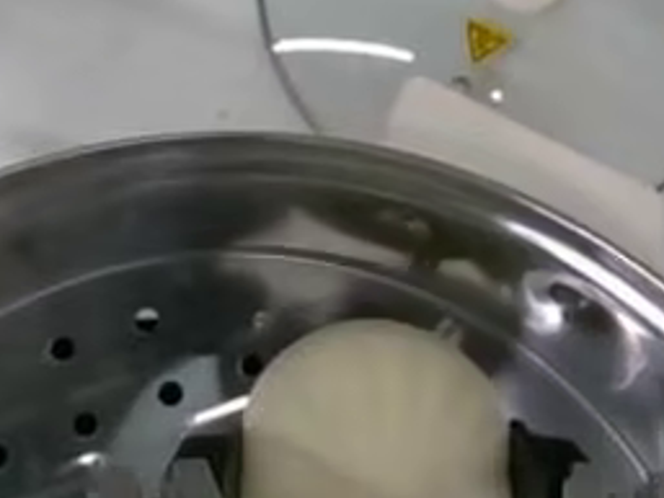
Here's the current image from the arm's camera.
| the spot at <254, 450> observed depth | 8.9 in |
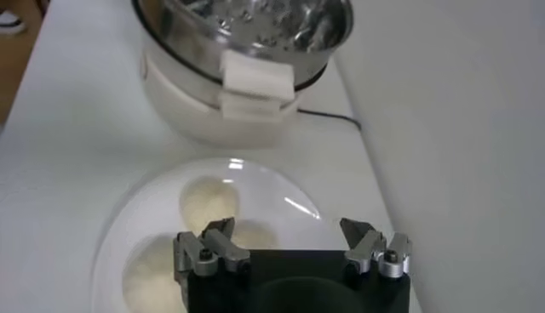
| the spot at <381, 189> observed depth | 21.7 in |
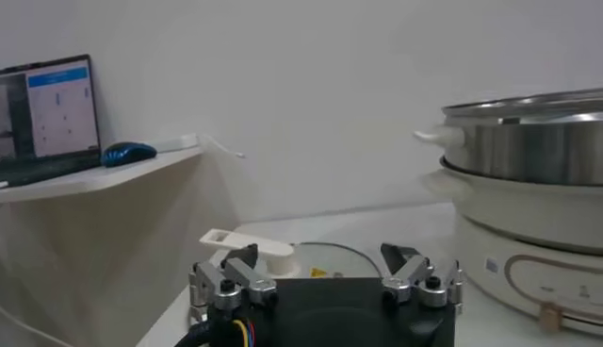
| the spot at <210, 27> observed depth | 27.0 in |
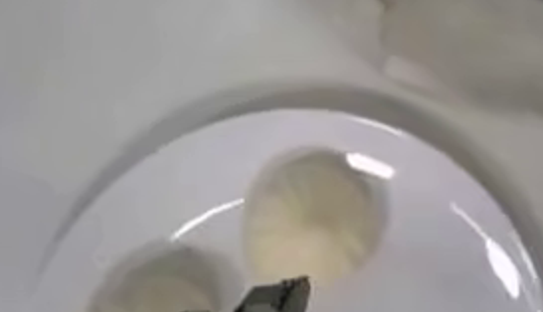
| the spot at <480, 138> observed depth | 16.8 in |
